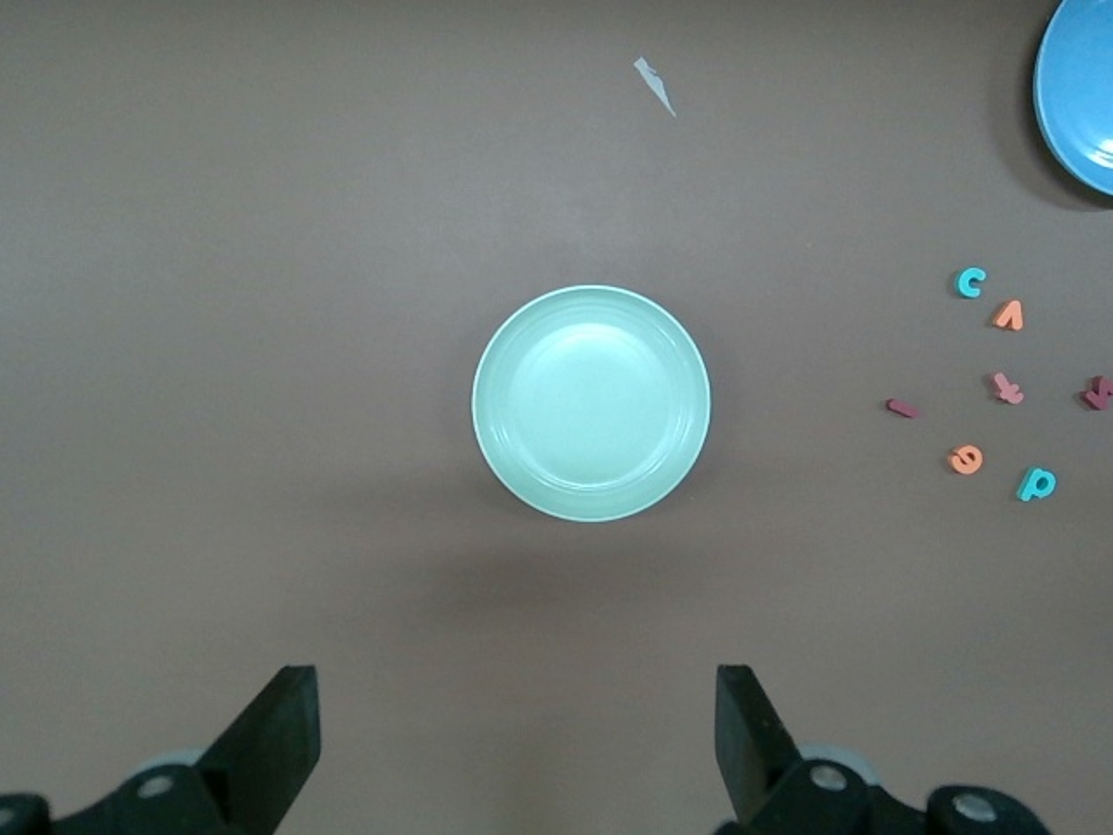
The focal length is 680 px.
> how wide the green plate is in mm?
195 millimeters
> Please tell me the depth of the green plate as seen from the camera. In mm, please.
578 millimeters
